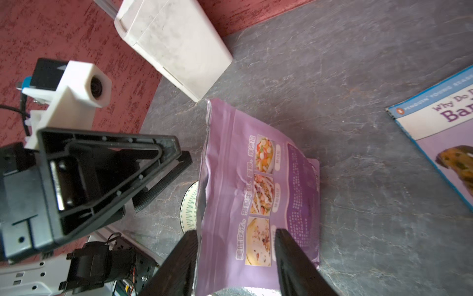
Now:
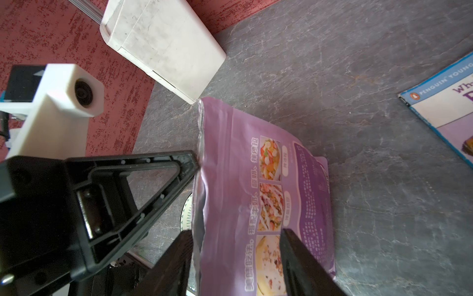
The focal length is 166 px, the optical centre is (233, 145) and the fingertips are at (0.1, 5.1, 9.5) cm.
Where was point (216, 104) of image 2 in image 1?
[221, 105]
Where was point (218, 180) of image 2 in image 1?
[219, 167]
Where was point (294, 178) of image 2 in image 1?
[285, 173]
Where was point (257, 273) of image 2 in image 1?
[247, 247]
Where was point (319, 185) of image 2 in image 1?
[307, 182]
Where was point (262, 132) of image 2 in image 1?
[259, 131]
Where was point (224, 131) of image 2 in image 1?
[227, 128]
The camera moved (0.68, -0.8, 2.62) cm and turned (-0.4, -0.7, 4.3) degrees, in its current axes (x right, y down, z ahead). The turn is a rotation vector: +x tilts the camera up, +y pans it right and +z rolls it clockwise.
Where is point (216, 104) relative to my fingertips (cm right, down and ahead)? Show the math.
In image 1: (221, 105)
Lens distortion: small
With the camera's turn undone = (221, 105) rotated by (0.4, 0.7, -4.3) degrees = (220, 105)
Disparity in x = 220 - 216 = 4 px, too small to triangulate
Estimated depth ≈ 14.1 cm
Right of the camera ≈ -1.5 cm
Down from the camera ≈ -3.2 cm
Offset = (right, down, depth) - fingertips = (-1.5, -3.2, 14.1) - (0.1, 5.1, 9.5) = (-1.6, -8.3, 4.6) cm
Between the fingers? no
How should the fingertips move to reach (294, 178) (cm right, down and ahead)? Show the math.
In image 1: (285, 173)
Lens distortion: small, but non-square pixels can throw off triangulation
Estimated depth ≈ 17.3 cm
Right of the camera = (x - centre x) · depth / focal length = (294 - 233) · 17.3 / 166 = 6.4 cm
Down from the camera = (y - centre y) · depth / focal length = (178 - 145) · 17.3 / 166 = 3.4 cm
Offset = (right, down, depth) - fingertips = (6.4, 3.4, 17.3) - (0.1, 5.1, 9.5) = (6.3, -1.7, 7.8) cm
Between the fingers? no
